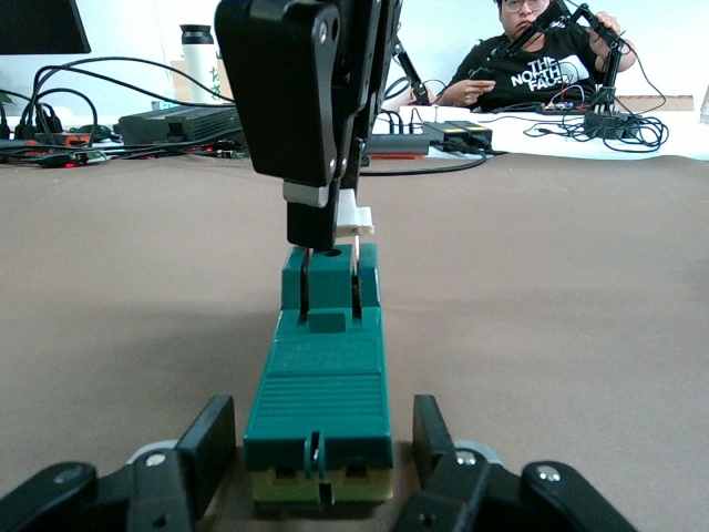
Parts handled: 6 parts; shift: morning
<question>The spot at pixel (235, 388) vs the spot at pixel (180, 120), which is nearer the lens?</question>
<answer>spot at pixel (235, 388)</answer>
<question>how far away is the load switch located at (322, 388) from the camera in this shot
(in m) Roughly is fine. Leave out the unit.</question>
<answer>0.14</answer>
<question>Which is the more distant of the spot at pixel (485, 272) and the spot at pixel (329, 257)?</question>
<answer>spot at pixel (485, 272)</answer>
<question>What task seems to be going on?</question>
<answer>Robot arms handling a green part</answer>
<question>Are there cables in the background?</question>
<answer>Yes, several black ones</answer>
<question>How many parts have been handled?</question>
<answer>6 parts</answer>
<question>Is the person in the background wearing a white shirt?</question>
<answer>No, the shirt is black</answer>
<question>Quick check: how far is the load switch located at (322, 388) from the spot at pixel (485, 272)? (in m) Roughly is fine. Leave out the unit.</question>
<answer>0.18</answer>
